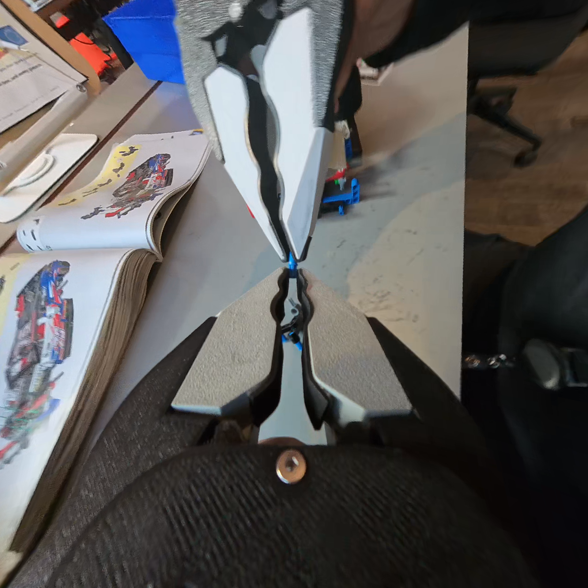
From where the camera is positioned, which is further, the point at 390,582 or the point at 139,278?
the point at 139,278

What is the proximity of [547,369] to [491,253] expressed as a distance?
22.3 centimetres

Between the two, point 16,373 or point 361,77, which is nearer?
point 16,373

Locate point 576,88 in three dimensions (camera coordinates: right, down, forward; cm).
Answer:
(137.0, -100.0, 119.8)

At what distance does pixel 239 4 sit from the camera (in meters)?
0.105

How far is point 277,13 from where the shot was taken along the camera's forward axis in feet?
0.335

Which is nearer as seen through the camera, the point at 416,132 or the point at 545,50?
the point at 416,132

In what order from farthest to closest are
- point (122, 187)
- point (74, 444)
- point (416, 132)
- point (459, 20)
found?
point (122, 187)
point (416, 132)
point (74, 444)
point (459, 20)

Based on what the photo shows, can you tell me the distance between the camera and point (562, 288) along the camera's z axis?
0.155m

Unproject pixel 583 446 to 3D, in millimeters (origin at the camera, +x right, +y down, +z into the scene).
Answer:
(147, 78, 125)

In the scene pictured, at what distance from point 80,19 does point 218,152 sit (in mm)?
2269

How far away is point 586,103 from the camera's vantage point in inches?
44.79

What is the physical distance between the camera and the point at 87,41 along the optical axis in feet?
7.164

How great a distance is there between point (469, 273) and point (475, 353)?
149mm

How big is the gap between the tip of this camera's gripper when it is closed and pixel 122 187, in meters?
0.347

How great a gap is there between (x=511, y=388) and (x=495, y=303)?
0.073m

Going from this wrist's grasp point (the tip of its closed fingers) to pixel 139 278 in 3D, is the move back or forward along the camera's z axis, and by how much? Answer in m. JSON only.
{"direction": "forward", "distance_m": 0.101}

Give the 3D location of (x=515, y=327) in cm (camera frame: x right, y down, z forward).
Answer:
(16.0, 2.4, 17.8)

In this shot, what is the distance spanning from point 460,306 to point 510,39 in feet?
3.698

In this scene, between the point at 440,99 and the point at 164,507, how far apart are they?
1.453 ft

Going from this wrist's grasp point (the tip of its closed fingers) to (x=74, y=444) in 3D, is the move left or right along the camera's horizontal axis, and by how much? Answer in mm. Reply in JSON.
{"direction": "left", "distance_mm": 173}

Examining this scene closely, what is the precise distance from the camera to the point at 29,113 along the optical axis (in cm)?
35.6

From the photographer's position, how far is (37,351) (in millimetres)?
229

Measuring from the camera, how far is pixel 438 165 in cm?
26.4

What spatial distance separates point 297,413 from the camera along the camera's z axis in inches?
7.14

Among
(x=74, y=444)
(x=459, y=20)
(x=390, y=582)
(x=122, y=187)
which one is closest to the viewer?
(x=390, y=582)

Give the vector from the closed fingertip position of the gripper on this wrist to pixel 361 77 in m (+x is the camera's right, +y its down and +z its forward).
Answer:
(0.102, -0.312, 0.221)
